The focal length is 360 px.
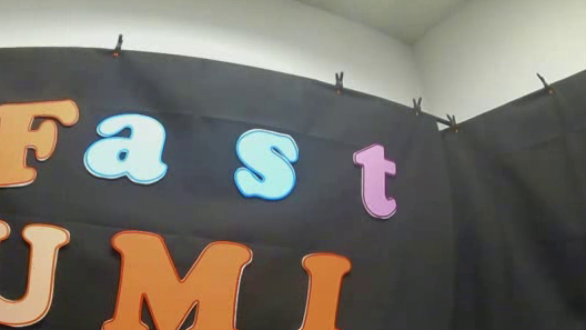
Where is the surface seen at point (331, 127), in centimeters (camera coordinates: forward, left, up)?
(119.0, -13.2, 14.5)

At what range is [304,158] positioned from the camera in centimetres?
109.7

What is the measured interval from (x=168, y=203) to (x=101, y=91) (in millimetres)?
433

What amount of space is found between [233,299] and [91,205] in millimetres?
465

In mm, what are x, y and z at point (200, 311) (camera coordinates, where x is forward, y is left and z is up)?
(800, 223, -418)

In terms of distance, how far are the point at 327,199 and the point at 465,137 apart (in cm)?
59.4

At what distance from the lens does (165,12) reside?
132.2cm

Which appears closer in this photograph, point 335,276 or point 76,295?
point 76,295

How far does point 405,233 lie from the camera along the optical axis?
114.4 centimetres

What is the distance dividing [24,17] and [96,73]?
2.103ft

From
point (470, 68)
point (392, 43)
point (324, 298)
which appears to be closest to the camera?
point (324, 298)

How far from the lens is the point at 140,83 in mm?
967

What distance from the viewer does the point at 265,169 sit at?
103.2 cm

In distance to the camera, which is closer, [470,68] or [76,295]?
[76,295]

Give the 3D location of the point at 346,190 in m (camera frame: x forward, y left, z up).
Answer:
(1.110, -0.170, -0.085)

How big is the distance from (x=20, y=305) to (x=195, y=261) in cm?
47.6

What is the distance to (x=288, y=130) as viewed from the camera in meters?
1.12

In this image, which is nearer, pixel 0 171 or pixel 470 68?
pixel 0 171

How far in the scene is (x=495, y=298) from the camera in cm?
83.8

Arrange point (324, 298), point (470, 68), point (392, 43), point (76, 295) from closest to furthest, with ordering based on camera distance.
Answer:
point (76, 295)
point (324, 298)
point (470, 68)
point (392, 43)

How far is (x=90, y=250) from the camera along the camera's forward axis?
73.7 centimetres

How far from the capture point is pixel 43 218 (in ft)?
2.33

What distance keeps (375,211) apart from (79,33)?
1.29 m
